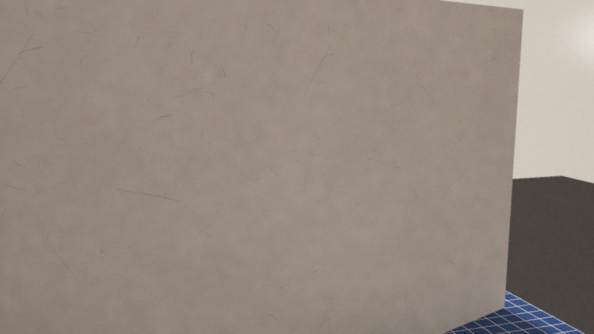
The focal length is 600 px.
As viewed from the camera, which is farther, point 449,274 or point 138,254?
point 449,274

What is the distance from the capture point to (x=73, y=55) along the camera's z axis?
23.6cm

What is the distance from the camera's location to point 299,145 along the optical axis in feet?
1.02

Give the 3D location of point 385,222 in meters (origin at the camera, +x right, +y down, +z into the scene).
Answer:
(0.053, 0.033, 0.360)

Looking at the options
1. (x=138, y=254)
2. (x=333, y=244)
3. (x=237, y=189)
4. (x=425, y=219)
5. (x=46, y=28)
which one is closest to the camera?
(x=46, y=28)

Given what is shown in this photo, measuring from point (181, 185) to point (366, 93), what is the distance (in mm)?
122

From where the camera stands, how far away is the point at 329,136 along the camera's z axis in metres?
0.32

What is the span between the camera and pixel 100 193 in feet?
0.82

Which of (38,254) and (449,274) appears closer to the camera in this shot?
(38,254)

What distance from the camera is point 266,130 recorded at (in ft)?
0.98

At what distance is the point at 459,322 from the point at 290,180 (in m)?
0.19

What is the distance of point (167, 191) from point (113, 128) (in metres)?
0.04

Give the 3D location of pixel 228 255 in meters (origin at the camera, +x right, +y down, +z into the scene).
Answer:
(-0.034, 0.043, 0.293)

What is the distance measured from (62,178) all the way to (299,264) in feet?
0.44

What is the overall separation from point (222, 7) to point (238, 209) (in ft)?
0.31

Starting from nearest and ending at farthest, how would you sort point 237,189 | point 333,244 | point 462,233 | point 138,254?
point 138,254
point 237,189
point 333,244
point 462,233

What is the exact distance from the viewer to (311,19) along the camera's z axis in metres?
0.31

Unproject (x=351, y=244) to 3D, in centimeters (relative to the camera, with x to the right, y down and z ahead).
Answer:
(3.1, 4.4, 34.5)

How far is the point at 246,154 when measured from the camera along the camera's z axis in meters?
0.29

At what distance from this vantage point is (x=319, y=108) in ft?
1.04

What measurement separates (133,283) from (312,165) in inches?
4.34

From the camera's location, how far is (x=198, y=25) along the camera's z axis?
0.877 feet
